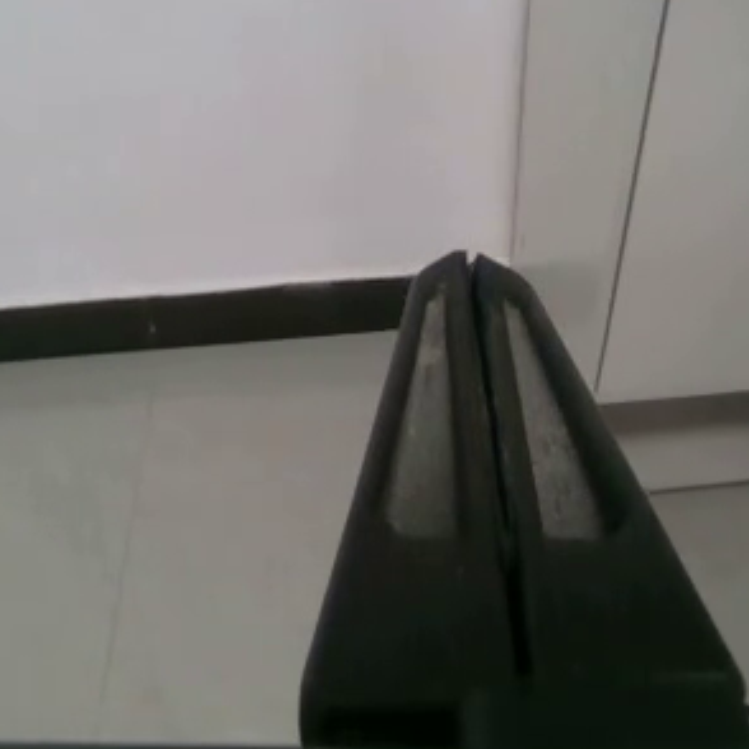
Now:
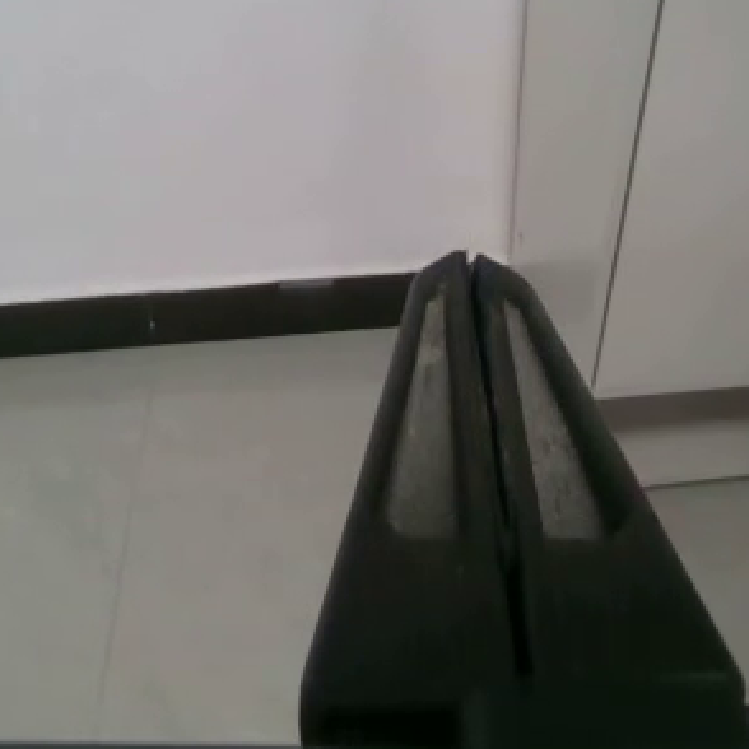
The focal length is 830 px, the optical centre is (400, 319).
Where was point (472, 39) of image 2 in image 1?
[474, 41]
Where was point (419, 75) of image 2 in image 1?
[420, 77]
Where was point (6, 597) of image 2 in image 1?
[6, 603]
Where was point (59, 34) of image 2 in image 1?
[59, 37]
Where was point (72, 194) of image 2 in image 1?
[72, 198]
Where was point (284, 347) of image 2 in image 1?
[285, 351]
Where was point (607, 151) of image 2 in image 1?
[611, 155]
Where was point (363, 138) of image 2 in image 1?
[364, 141]
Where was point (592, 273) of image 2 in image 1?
[596, 278]
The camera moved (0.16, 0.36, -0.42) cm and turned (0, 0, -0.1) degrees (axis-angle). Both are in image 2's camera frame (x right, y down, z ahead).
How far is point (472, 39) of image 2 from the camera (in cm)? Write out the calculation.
In image 1: (474, 41)
Lens distortion: small
Without the rotation = (474, 41) rotated by (0, 0, 0.1) degrees = (474, 41)
Parallax in x = 474 - 472 = 2 px, too small to triangulate
Depth by eye ≈ 79.1 cm
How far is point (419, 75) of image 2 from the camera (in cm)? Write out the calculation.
In image 1: (420, 77)
Lens distortion: small
Without the rotation = (420, 77) rotated by (0, 0, 0.1) degrees = (420, 77)
Parallax in y = 77 - 75 = 2 px, too small to triangulate
Depth by eye ≈ 80.8 cm
